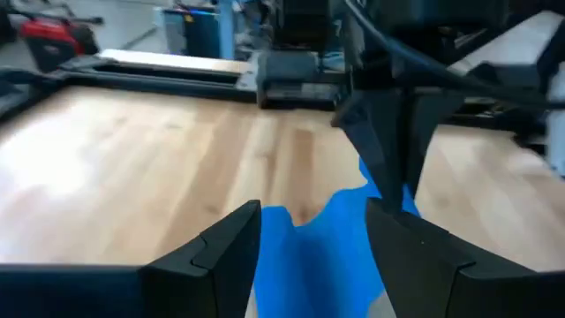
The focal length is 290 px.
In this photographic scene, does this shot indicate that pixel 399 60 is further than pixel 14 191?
No

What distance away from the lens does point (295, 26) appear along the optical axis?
375 mm

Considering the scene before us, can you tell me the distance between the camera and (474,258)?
0.201 feet

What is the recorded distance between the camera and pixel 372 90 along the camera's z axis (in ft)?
0.575

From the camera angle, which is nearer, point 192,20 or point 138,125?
point 138,125

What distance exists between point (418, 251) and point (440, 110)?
0.141 m

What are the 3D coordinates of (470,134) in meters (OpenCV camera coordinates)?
(0.289, -0.042, 0.441)

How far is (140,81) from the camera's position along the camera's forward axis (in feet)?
1.557

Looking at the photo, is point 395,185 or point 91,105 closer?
point 395,185

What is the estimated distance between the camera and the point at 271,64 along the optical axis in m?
0.171

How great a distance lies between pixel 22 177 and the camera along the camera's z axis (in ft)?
1.007

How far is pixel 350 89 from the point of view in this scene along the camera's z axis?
0.178 metres

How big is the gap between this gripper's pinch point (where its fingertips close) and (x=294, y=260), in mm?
140

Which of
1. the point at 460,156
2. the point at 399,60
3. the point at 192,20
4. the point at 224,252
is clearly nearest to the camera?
the point at 224,252

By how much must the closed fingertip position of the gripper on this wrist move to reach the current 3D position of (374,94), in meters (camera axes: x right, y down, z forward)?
(0.045, -0.060, 0.065)

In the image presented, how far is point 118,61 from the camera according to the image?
531 millimetres

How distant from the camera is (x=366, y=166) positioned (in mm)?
188

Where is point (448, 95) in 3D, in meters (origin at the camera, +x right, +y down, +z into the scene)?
(0.103, -0.041, 0.178)

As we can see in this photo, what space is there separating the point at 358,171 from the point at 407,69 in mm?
193

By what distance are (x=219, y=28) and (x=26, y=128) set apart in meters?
1.800

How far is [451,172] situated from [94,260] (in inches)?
15.71

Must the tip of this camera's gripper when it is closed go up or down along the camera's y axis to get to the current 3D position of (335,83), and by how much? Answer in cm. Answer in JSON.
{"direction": "up", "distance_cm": 6.9}

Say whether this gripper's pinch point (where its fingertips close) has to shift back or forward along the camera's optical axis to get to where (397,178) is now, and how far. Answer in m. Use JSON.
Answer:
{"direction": "forward", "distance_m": 0.070}

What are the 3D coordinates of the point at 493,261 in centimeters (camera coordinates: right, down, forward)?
(4.5, 2.1, 6.0)

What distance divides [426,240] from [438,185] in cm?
31.1

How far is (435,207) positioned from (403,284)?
274 mm

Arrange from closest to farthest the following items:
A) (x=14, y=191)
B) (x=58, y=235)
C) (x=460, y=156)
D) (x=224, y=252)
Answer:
(x=224, y=252) < (x=58, y=235) < (x=14, y=191) < (x=460, y=156)
